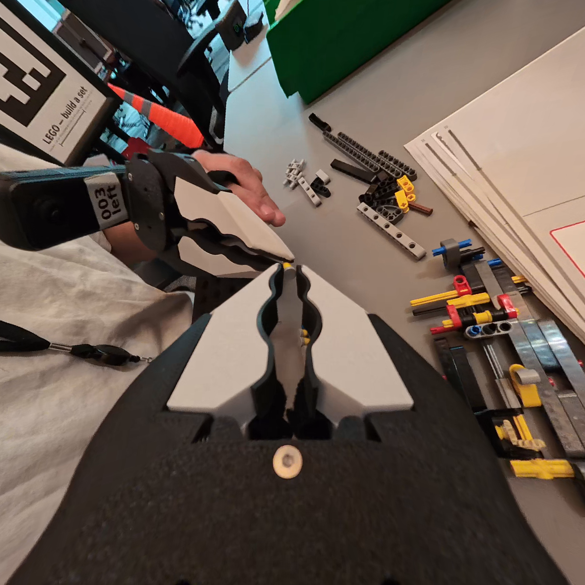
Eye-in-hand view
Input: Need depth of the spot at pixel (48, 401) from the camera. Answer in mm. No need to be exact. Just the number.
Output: 196
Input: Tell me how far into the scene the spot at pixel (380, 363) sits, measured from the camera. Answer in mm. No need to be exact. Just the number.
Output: 75
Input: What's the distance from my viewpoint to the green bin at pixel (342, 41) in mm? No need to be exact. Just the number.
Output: 311
